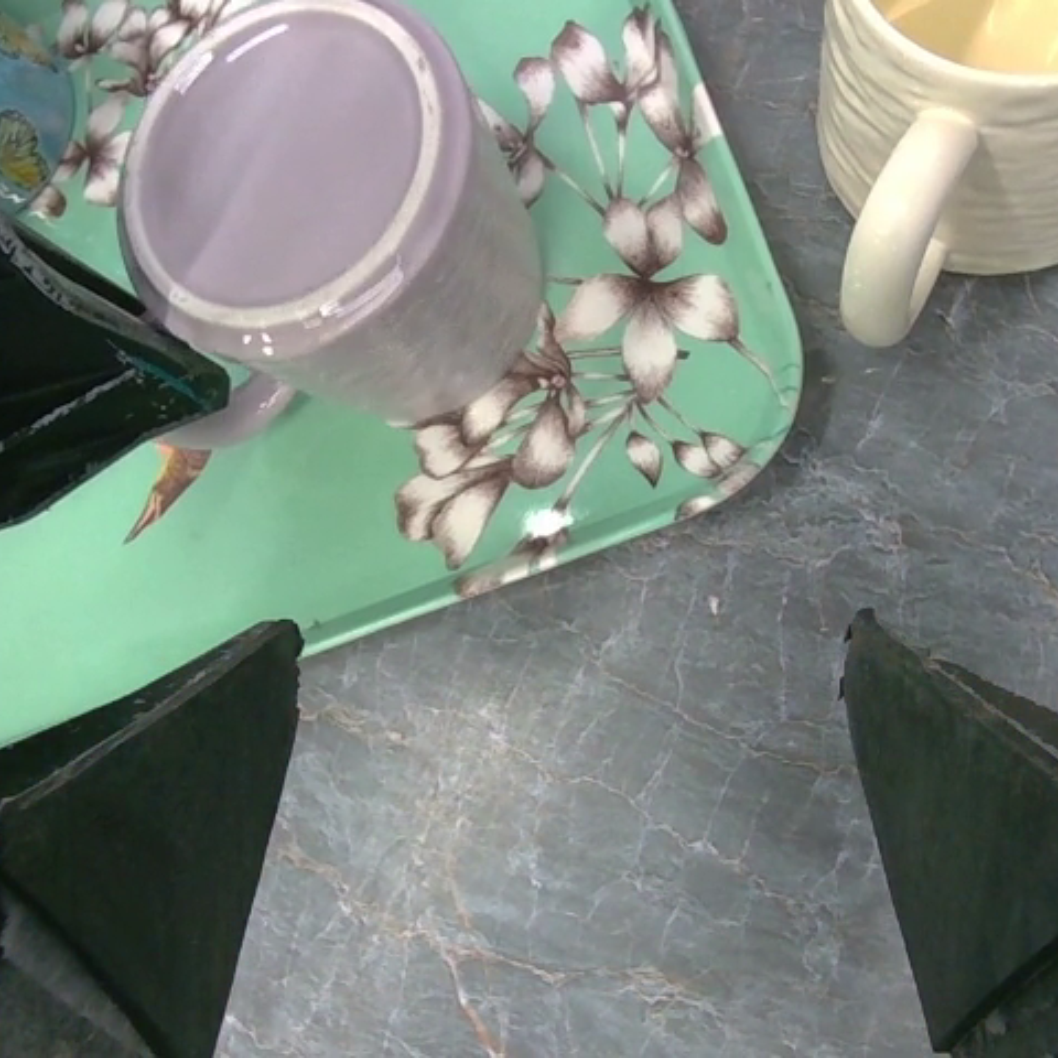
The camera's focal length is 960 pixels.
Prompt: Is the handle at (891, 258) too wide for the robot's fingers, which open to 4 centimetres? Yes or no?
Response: No.

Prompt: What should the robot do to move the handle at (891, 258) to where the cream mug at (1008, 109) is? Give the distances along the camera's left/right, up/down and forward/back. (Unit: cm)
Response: Right by 2 centimetres, up by 3 centimetres and back by 1 centimetre.

